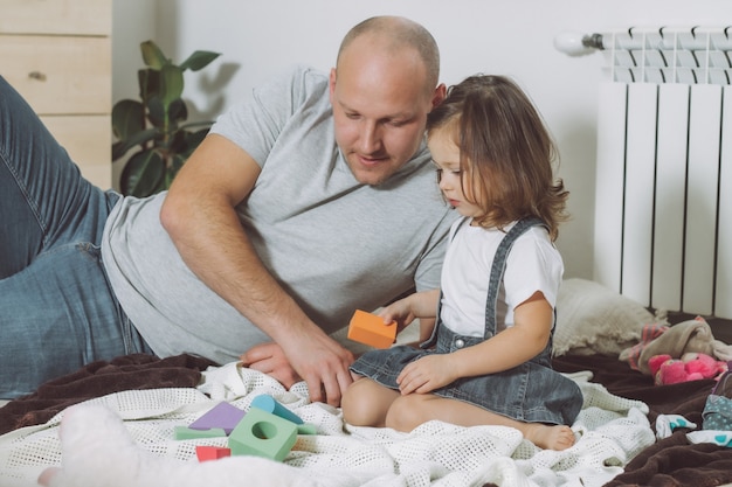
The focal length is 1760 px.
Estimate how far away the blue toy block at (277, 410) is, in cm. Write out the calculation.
Edge pixels: (250, 403), (303, 423)
Actual span ≈ 7.4 cm
Span in pixels = √((303 - 250)² + (423 - 403)²) = 57 px
Distance = focal length × actual span / span in pixels = 1760 × 7.4 / 57 = 228.5 cm
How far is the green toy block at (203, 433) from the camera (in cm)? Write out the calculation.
Edge pixels: (173, 433), (226, 433)
Actual span ≈ 6.7 cm
Span in pixels = 226 - 173 = 53 px
Distance = focal length × actual span / span in pixels = 1760 × 6.7 / 53 = 222.5 cm
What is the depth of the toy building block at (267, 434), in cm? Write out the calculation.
Edge pixels: (228, 436), (297, 435)
Actual span ≈ 8.5 cm
Span in pixels = √((297 - 228)² + (436 - 435)²) = 69 px
Distance = focal length × actual span / span in pixels = 1760 × 8.5 / 69 = 216.8 cm
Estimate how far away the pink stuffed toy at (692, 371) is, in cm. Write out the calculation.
Edge pixels: (649, 370), (727, 368)
Actual span ≈ 11.6 cm
Span in pixels = √((727 - 649)² + (370 - 368)²) = 78 px
Distance = focal length × actual span / span in pixels = 1760 × 11.6 / 78 = 261.7 cm
